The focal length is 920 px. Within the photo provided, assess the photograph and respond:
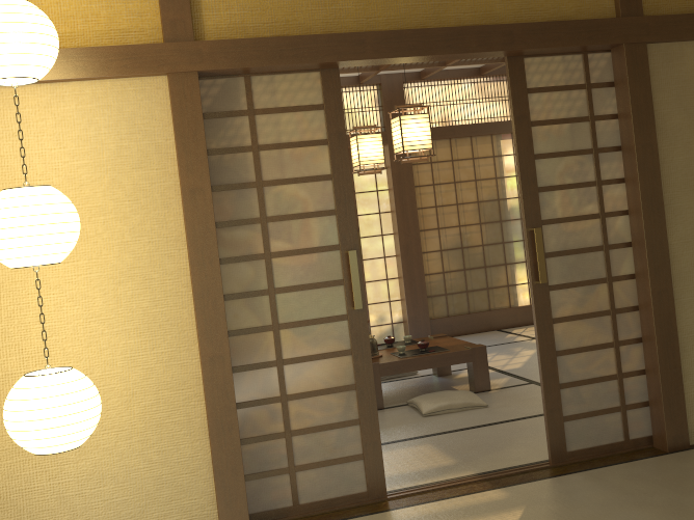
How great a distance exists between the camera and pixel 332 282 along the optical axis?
471 centimetres

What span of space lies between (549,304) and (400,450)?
54.3 inches

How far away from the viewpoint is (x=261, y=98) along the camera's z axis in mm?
4604

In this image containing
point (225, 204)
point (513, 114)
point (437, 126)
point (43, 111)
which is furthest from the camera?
point (437, 126)

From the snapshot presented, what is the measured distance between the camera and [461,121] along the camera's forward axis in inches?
410

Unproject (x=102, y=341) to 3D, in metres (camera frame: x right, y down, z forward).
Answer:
(-1.13, 0.38, 4.32)

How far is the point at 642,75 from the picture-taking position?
16.1 ft

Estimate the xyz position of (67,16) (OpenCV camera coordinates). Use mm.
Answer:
(-1290, -1127, 4254)

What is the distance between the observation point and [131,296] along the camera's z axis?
4347 mm

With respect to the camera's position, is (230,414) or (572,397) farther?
(572,397)

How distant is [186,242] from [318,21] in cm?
127

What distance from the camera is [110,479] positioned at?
171 inches

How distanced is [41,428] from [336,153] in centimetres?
201

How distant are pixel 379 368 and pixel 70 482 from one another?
3047 millimetres

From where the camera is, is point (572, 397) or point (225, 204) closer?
point (225, 204)

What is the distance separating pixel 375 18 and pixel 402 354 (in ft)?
10.7

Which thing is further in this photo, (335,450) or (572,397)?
(572,397)

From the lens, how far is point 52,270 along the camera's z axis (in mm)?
4257

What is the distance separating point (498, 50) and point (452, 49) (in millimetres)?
251

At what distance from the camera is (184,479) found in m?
4.42

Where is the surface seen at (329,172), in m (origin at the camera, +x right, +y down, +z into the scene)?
(-0.09, -0.45, 4.70)

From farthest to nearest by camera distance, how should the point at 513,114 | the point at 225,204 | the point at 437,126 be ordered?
the point at 437,126
the point at 513,114
the point at 225,204

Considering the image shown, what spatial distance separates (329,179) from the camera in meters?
4.69
